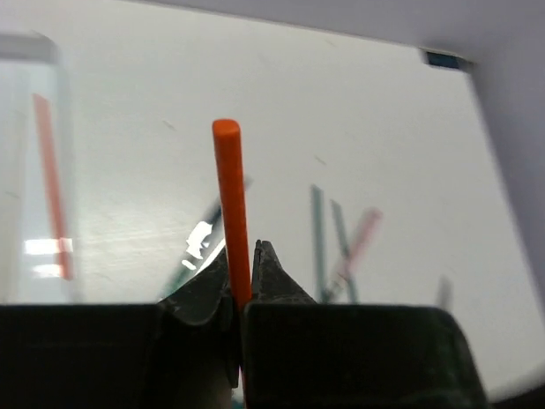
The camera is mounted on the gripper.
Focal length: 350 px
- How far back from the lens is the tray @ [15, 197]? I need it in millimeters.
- ~321 mm
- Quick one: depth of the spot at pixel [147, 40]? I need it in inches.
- ~16.4 in
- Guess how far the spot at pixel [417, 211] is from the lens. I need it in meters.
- ~0.518 m
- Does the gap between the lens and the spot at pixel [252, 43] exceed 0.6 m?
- no
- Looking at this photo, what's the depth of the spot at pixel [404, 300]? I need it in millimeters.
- ~469 mm
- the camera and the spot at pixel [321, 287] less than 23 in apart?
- yes
